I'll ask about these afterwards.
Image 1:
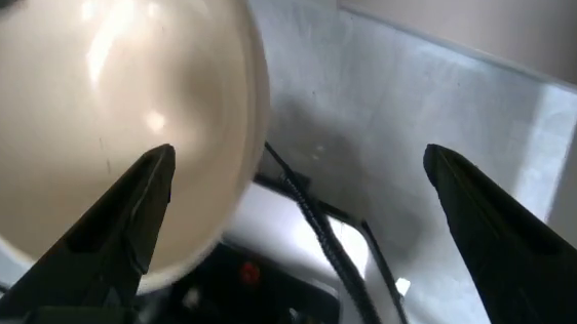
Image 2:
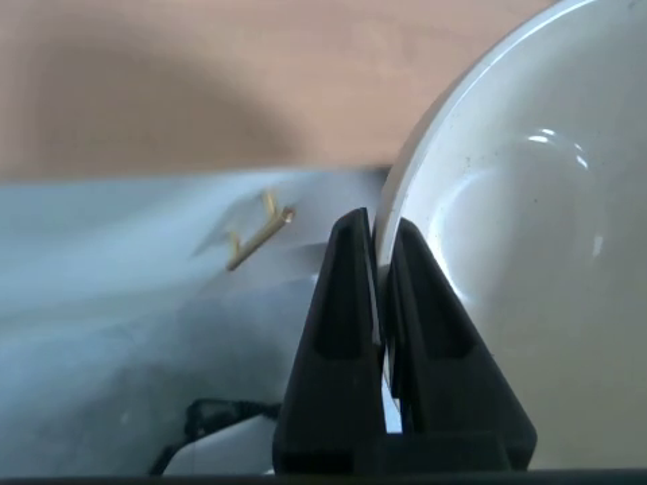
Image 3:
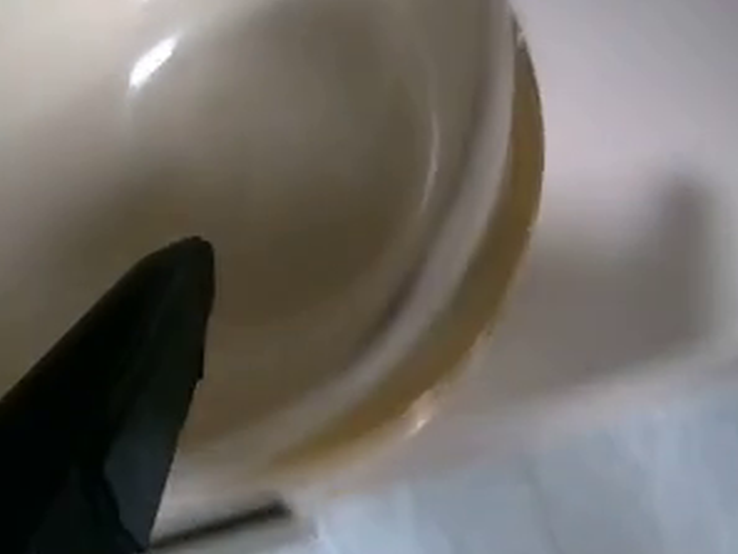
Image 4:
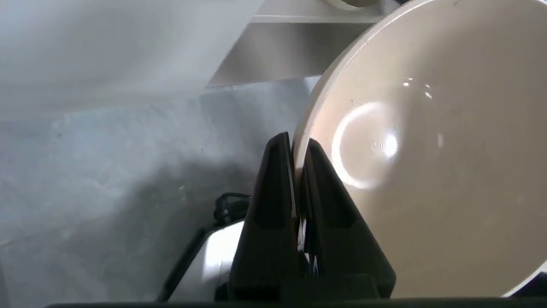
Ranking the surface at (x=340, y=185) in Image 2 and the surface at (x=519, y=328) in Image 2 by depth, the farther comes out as the surface at (x=340, y=185) in Image 2.
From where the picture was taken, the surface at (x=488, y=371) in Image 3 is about 8 inches away.
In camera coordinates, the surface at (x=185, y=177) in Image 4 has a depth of 28 inches.
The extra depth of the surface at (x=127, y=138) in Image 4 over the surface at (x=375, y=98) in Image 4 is 19 inches.
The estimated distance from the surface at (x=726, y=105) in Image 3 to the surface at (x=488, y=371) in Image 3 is 4 inches.
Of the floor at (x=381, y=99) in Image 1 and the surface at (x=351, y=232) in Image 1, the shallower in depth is the surface at (x=351, y=232) in Image 1.
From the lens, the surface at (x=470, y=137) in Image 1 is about 24 inches away.
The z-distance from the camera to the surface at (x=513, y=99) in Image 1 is 23 inches.
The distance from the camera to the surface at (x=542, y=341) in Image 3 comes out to 8 inches.
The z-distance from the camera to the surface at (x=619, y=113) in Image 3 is 8 inches.
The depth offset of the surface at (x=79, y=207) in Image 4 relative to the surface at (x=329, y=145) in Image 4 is 18 inches.
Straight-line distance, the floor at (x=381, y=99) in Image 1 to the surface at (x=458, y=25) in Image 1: 7 inches.
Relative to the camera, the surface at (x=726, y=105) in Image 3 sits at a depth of 8 inches.
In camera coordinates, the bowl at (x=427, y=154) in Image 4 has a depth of 7 inches.
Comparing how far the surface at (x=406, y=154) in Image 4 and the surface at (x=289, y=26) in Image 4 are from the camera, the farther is the surface at (x=289, y=26) in Image 4.
